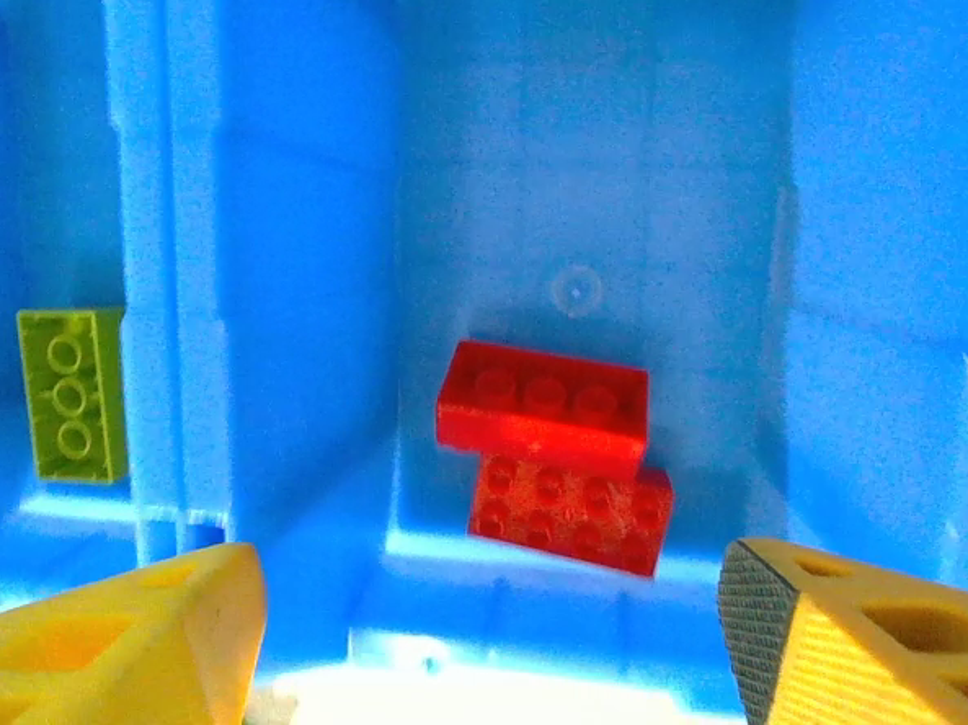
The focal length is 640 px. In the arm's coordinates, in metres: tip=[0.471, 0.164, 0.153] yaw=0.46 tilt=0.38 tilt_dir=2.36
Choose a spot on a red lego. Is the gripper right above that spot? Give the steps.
Red lego: at (528, 405)
Going straight down, the gripper lands at: (534, 418)
Gap right in the image: about -0.002 m
Gap up in the image: about 0.002 m
Image right, in the arm's axes = (cos(yaw), sin(yaw)) = (cos(0.46), sin(0.46)) = (0.896, 0.444)
Image up, in the arm's axes = (-sin(yaw), cos(yaw)) = (-0.444, 0.896)
Move = gap right * image right + gap up * image up = -0.002 * (0.896, 0.444) + 0.002 * (-0.444, 0.896) = (-0.003, 0.001) m
Target = tip + move = (0.471, 0.164) + (-0.003, 0.001) = (0.468, 0.165) m
Distance to move = sqrt((-0.003)^2 + 0.001^2) = 0.003 m
Lined up (within 0.02 m)? 0.003 < 0.02, so yes
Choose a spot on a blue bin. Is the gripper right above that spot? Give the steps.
Blue bin: at (709, 165)
Going straight down, the gripper lands at: (534, 418)
Gap right in the image: about 0.055 m
Gap up in the image: about 0.077 m
Image right, in the arm's axes = (cos(yaw), sin(yaw)) = (cos(0.46), sin(0.46)) = (0.896, 0.444)
Image up, in the arm's axes = (-sin(yaw), cos(yaw)) = (-0.444, 0.896)
Move = gap right * image right + gap up * image up = 0.055 * (0.896, 0.444) + 0.077 * (-0.444, 0.896) = (0.015, 0.093) m
Target = tip + move = (0.471, 0.164) + (0.015, 0.093) = (0.486, 0.257) m
Distance to move = sqrt(0.015^2 + 0.093^2) = 0.094 m
Lined up (within 0.02 m)? 0.094 >= 0.02, so no
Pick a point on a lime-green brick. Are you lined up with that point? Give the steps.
Lime-green brick: at (71, 348)
Going straight down, the gripper lands at: (534, 418)
Gap right in the image: about -0.170 m
Gap up in the image: about 0.018 m
Image right, in the arm's axes = (cos(yaw), sin(yaw)) = (cos(0.46), sin(0.46)) = (0.896, 0.444)
Image up, in the arm's axes = (-sin(yaw), cos(yaw)) = (-0.444, 0.896)
Move = gap right * image right + gap up * image up = -0.170 * (0.896, 0.444) + 0.018 * (-0.444, 0.896) = (-0.160, -0.059) m
Target = tip + move = (0.471, 0.164) + (-0.160, -0.059) = (0.311, 0.105) m
Distance to move = sqrt((-0.160)^2 + (-0.059)^2) = 0.171 m
Lined up (within 0.02 m)? 0.171 >= 0.02, so no
